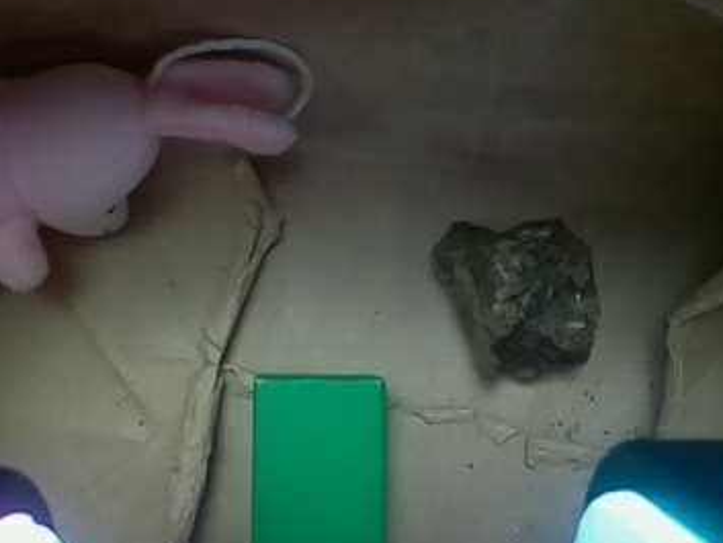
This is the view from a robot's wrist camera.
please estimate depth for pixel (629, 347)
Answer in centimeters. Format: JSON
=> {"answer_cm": 17.0}
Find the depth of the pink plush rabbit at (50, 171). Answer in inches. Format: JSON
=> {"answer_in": 5.4}
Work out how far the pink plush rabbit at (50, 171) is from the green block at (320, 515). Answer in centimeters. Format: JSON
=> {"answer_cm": 9.8}
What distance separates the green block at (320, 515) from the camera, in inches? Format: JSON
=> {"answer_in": 6.2}
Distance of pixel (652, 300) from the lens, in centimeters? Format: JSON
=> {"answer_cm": 17.2}
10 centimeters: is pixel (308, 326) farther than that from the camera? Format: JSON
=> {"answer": true}
